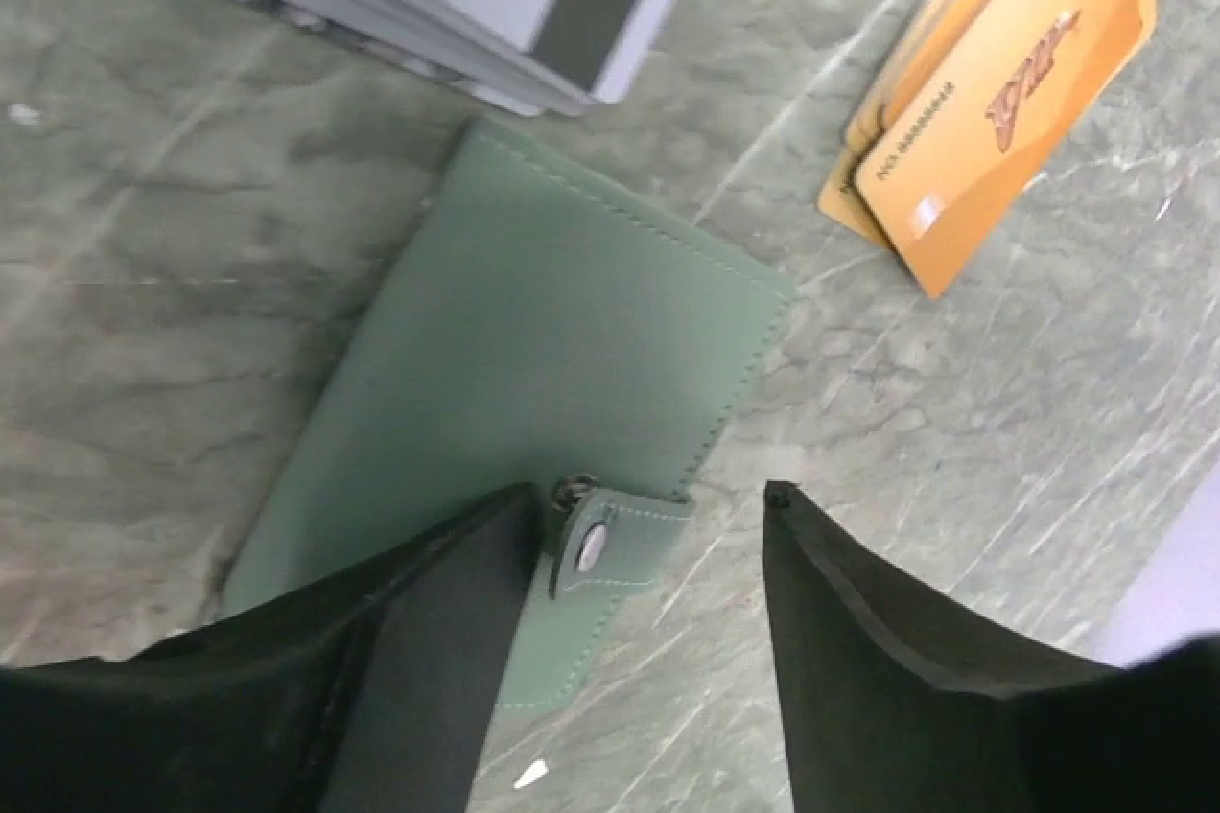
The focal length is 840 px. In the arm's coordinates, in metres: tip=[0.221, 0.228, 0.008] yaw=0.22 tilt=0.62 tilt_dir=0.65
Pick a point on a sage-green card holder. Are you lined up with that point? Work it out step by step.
Sage-green card holder: pixel (536, 392)
Spot straight below the gripper: (612, 484)
Gap right in the picture ≈ -0.007 m
Gap up in the picture ≈ 0.017 m
Picture right, in the arm's axes = (cos(yaw), sin(yaw)) = (cos(0.22), sin(0.22)) = (0.976, 0.218)
Picture up, in the arm's axes = (-sin(yaw), cos(yaw)) = (-0.218, 0.976)
Move = gap right × picture right + gap up × picture up = -0.007 × (0.976, 0.218) + 0.017 × (-0.218, 0.976) = (-0.011, 0.015) m
Goal = tip + move = (0.221, 0.228) + (-0.011, 0.015) = (0.210, 0.243) m
Length of the move = √((-0.011)² + 0.015²) = 0.019 m
Lined up (within 0.02 m)? 0.019 < 0.02, so yes
